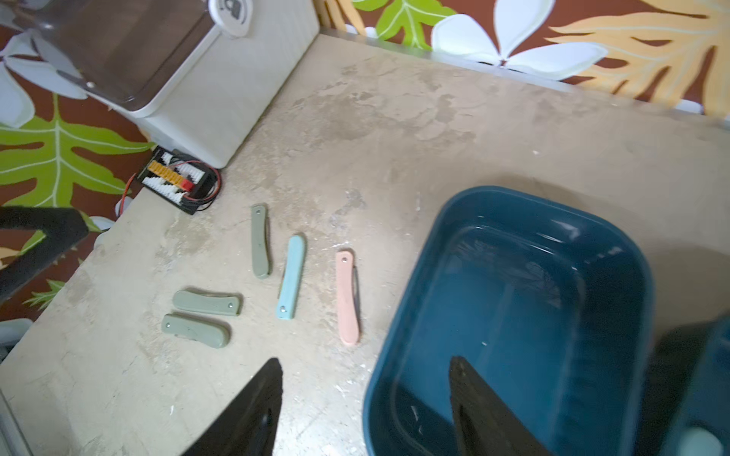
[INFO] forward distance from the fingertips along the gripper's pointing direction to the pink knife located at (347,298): 16.4 centimetres
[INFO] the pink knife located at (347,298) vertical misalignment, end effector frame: 11.0 centimetres down
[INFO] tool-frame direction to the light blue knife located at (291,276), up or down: Down
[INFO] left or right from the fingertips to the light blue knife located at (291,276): Left
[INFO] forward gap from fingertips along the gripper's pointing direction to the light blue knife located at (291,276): 19.5 centimetres
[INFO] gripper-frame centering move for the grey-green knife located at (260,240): 13.9 centimetres left / 7.9 centimetres down
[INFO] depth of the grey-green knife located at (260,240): 34.2 centimetres
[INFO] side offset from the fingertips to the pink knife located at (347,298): 2.0 centimetres left
